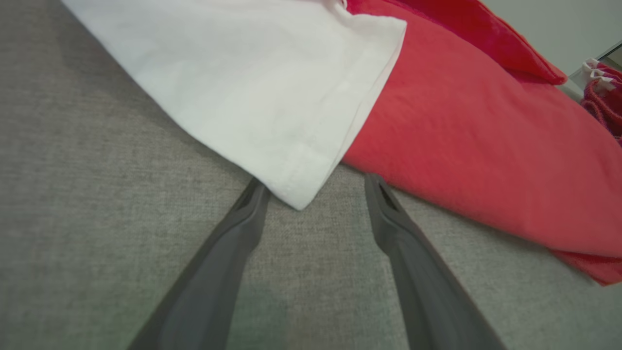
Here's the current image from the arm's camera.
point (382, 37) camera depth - 14 centimetres
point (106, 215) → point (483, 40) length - 27 centimetres
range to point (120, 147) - 9 centimetres
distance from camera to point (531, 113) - 16 centimetres
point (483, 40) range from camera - 19 centimetres
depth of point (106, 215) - 8 centimetres
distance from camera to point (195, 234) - 8 centimetres
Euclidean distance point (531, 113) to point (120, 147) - 24 centimetres
